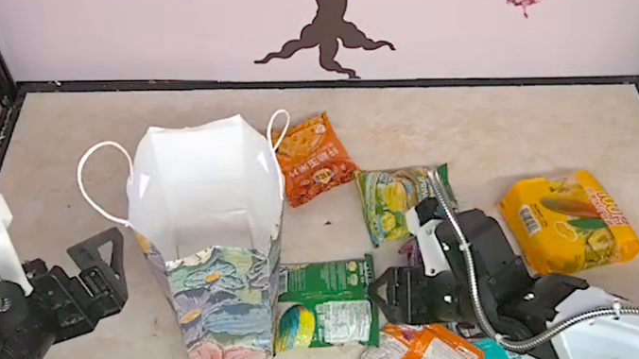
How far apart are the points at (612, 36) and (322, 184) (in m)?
0.61
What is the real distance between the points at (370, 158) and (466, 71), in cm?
29.3
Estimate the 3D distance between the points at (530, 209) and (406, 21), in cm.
40.1
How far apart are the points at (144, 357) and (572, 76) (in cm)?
88.5
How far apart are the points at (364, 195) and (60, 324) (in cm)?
56.1
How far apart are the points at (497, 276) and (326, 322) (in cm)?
29.6
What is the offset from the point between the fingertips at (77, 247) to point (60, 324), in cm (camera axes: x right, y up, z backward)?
1.5, -5.2, 8.7
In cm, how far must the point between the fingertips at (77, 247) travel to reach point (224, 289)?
18.1
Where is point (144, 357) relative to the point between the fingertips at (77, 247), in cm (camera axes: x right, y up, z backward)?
0.8, -18.2, -24.7
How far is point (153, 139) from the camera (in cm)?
82.7
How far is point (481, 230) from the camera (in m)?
0.69
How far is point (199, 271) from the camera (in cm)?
73.0
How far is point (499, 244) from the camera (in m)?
0.69
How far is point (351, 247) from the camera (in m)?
1.02
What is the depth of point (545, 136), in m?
1.16
